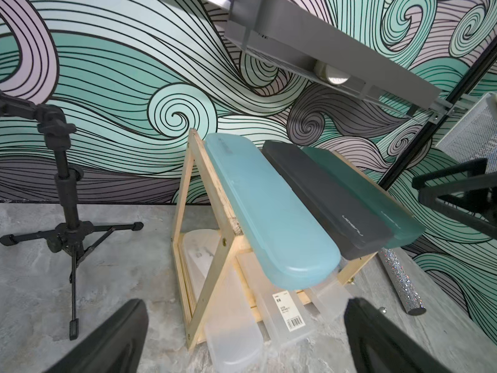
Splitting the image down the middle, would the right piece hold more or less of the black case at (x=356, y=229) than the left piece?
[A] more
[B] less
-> [A]
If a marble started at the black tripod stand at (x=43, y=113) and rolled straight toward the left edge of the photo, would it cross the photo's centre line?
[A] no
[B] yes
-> [A]
